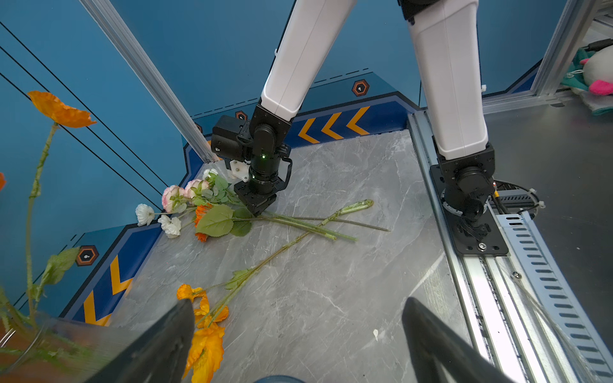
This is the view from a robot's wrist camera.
<question>Does the camera see the point at (425, 85) from a shorter distance than the point at (427, 155)? True or false?</question>
<answer>True.</answer>
<question>Could you figure out which of the point at (448, 324) and the point at (428, 165) is farther away?</question>
<answer>The point at (428, 165) is further.</answer>
<question>How far into the scene is the point at (412, 110), counting from the camera in inches?</question>
<answer>About 24.4 inches.</answer>
<question>how far between the point at (427, 155) and the point at (412, 110)
I need it in inches.</question>
<answer>My estimate is 6.8 inches.</answer>
<question>What's the camera's distance to the point at (397, 212) in inches?</question>
<answer>Close to 17.5 inches.</answer>
<question>What is the distance between the point at (52, 223) and the point at (428, 165), measured point to point in inches?</question>
<answer>The distance is about 32.6 inches.</answer>
<question>Quick check: how far is the point at (425, 85) from the point at (448, 324) in inches?</question>
<answer>Estimated: 12.2 inches.</answer>
<question>What depth does the camera see the point at (52, 223) at in inches?</question>
<answer>About 17.8 inches from the camera.</answer>
